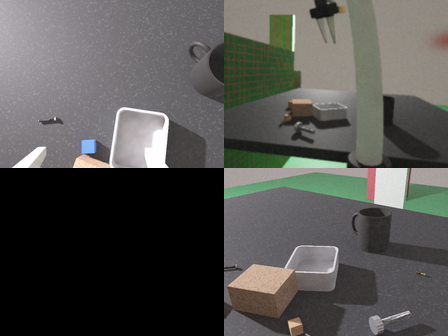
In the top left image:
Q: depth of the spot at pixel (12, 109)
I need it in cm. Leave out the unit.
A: 45.2
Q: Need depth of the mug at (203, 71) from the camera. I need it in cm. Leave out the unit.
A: 34.4
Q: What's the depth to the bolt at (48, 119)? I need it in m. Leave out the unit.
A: 0.429
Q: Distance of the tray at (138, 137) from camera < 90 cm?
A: Yes
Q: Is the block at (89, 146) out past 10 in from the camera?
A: Yes
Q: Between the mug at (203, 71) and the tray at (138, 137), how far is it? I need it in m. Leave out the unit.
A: 0.189
